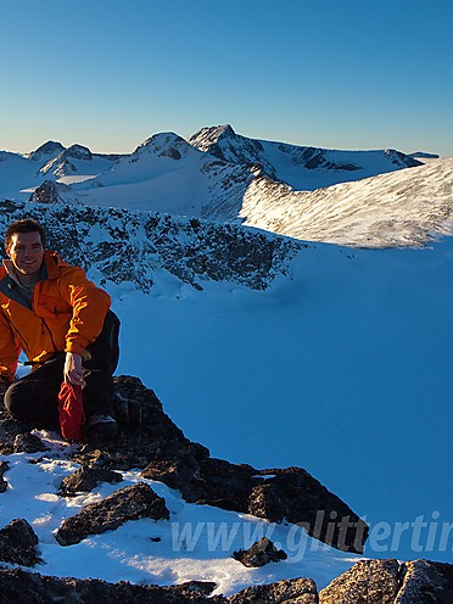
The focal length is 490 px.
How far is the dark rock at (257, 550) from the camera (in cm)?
264.8
